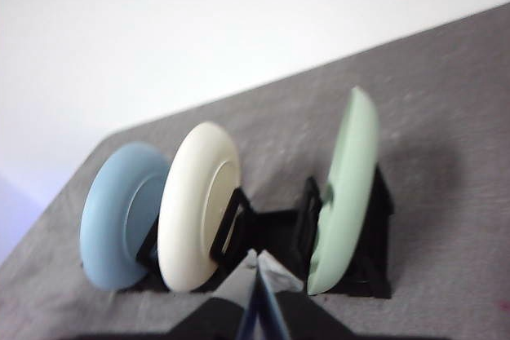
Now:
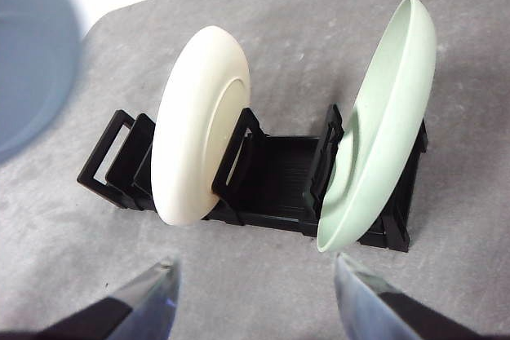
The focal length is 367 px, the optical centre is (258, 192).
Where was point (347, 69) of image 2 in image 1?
[320, 158]
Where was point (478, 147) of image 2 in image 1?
[436, 206]
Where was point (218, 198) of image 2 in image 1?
[216, 265]
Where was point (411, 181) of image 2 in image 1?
[385, 237]
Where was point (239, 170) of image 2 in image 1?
[234, 242]
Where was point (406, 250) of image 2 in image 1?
[390, 297]
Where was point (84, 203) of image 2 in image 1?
[84, 292]
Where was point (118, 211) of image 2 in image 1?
[117, 295]
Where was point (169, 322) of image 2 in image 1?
on the gripper
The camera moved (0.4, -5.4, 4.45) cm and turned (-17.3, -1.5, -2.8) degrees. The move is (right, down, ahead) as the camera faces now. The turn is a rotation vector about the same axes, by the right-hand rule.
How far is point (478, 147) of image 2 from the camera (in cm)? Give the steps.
In image 1: (436, 206)
Lens distortion: small
With the camera's turn undone = (436, 206) rotated by (17.3, 1.5, 2.8) degrees = (456, 102)
Parallax in y = 102 − 147 = -45 px
Pixels from centre = 102 − 192 = -90 px
Depth = (focal length × move down − pixels from centre × move ahead) ÷ parallax = (367 × (-5.4) − (-90) × 4.45) ÷ (-45) = (-1981.8 − (-400.5)) ÷ (-45) = -1581.3 ÷ (-45) = 35.1 cm
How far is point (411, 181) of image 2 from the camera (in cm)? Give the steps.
In image 1: (385, 237)
Lens distortion: small
With the camera's turn undone = (385, 237) rotated by (17.3, 1.5, 2.8) degrees = (397, 132)
Parallax in y = 132 − 181 = -49 px
Pixels from centre = 132 − 192 = -60 px
Depth = (focal length × move down − pixels from centre × move ahead) ÷ parallax = (367 × (-5.4) − (-60) × 4.45) ÷ (-49) = (-1981.8 − (-267)) ÷ (-49) = -1714.8 ÷ (-49) = 35.0 cm
